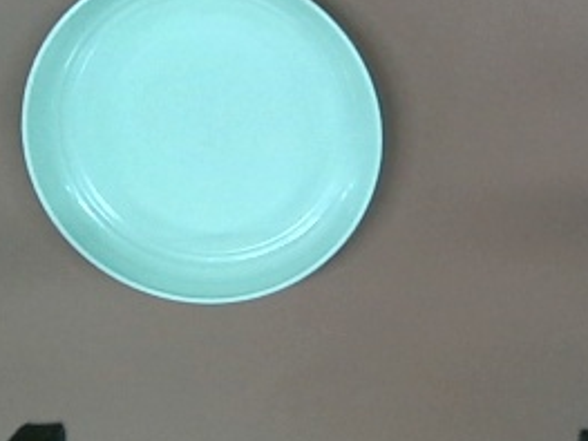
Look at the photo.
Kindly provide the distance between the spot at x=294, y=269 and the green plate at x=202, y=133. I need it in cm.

From the spot at x=294, y=269 to the green plate at x=202, y=133 it is 9.6cm.

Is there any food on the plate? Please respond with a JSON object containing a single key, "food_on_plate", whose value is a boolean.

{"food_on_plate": false}

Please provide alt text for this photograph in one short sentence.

An empty mint-green plate on a plain greyish-brown surface.

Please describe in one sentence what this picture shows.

A round, glossy, mint-green plate with nothing on it rests on a plain greyish-brown surface, with small dark shapes visible at the lower corners of the frame.

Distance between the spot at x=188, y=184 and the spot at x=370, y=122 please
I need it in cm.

The distance of the spot at x=188, y=184 from the spot at x=370, y=122 is about 11.6cm.

